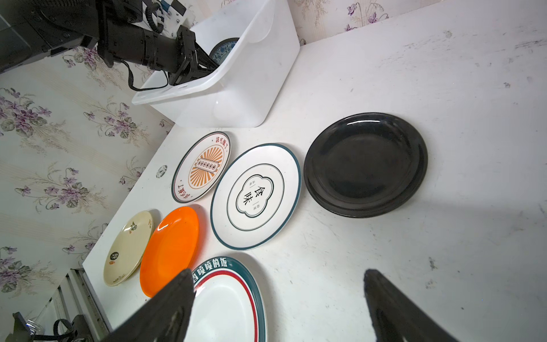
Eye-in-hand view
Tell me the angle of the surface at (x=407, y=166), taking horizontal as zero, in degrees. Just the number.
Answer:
36
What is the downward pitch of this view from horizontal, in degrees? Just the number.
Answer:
45
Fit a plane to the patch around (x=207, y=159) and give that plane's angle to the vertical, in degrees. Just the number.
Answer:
88
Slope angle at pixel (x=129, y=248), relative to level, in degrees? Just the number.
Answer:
4
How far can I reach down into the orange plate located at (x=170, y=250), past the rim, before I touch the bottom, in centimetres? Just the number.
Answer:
1
